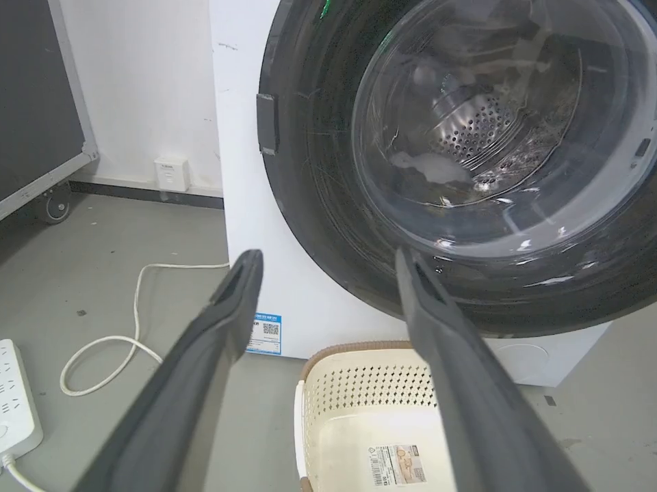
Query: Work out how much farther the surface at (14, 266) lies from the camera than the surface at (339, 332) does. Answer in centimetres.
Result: 25.1cm
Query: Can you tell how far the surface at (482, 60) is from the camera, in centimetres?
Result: 35.6cm
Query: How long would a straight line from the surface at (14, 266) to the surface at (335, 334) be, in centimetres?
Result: 85.2cm
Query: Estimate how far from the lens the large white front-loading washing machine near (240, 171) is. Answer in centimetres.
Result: 41.9cm
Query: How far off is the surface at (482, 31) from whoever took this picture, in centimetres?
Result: 33.5cm
